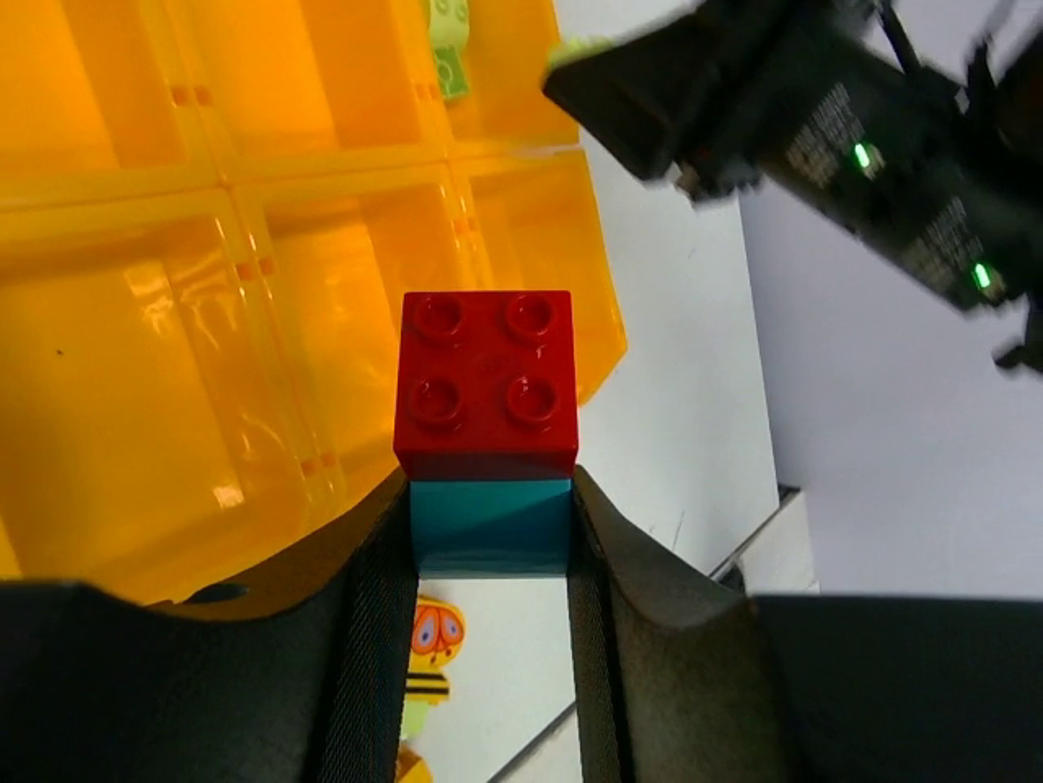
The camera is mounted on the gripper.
Side to side, the width of the red lego is about 1.2 inches.
The depth of the red lego is 4.4 inches.
